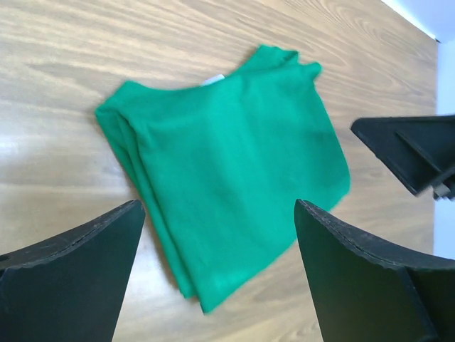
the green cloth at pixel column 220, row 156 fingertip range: 107 millimeters
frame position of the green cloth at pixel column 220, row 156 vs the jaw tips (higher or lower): higher
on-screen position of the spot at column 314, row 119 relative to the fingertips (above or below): above
